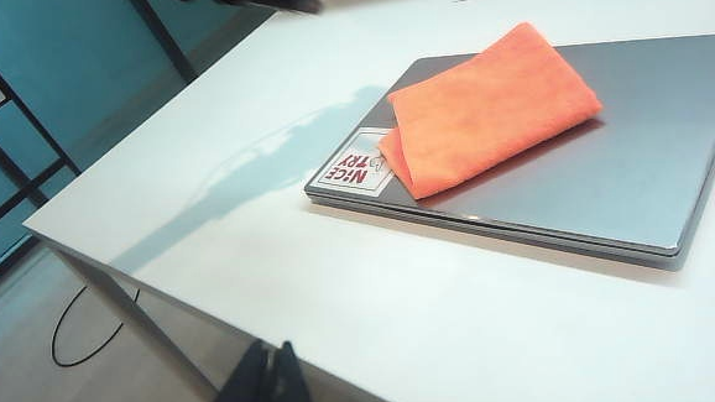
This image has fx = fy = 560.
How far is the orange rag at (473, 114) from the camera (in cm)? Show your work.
True size ≈ 17.2 cm
Edges: (386, 161), (568, 64)
Apparent size = √((568 - 386)² + (161 - 64)²) = 206 px
Distance from the camera = focal length · true size / apparent size = 560 · 17.2 / 206 = 46.8 cm
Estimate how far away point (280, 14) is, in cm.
120.2
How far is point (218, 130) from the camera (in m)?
0.839
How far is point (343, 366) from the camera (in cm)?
38.4
